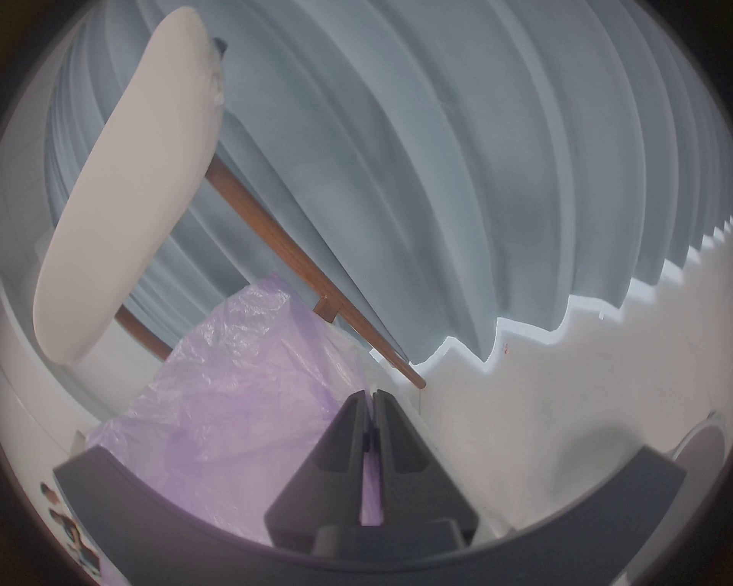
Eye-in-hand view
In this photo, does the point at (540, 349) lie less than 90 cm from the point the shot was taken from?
Yes.
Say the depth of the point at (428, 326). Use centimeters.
45.9 cm, roughly.
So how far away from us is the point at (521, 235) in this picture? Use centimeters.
About 27.5 cm from the camera.
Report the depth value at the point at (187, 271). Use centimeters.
Looks like 40.4 cm.
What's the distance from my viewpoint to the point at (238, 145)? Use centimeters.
Estimated at 21.8 cm.
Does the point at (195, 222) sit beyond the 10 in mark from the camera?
Yes.
